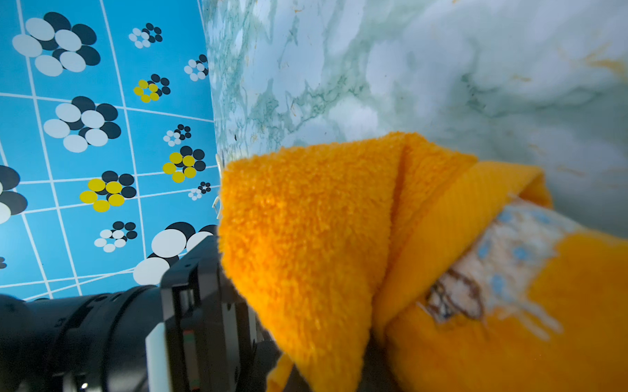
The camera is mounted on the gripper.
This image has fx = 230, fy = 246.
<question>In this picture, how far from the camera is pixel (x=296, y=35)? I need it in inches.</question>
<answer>About 7.5 in</answer>
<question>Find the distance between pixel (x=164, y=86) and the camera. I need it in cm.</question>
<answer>About 55.9 cm</answer>
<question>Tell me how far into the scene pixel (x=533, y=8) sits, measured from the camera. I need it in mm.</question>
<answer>About 69 mm</answer>
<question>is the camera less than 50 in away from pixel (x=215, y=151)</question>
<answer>Yes</answer>
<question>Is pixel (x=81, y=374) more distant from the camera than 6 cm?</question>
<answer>Yes</answer>
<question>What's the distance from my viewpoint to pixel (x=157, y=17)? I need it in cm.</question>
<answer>About 52.1 cm</answer>
